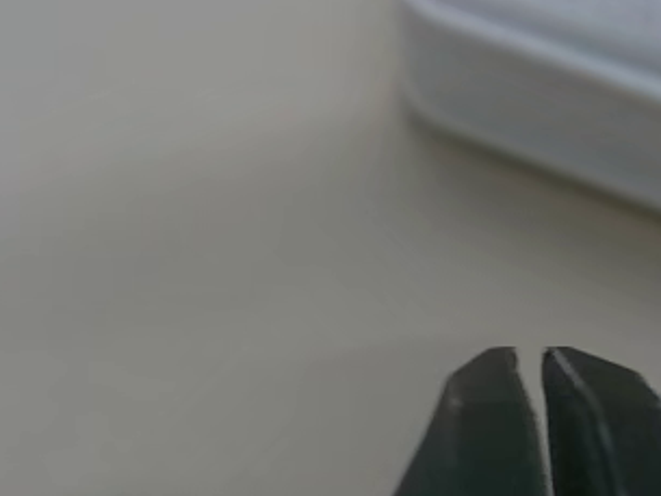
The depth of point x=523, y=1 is 110 mm.
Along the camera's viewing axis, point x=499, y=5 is 111 mm out.
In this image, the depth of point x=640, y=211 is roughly 125 mm.
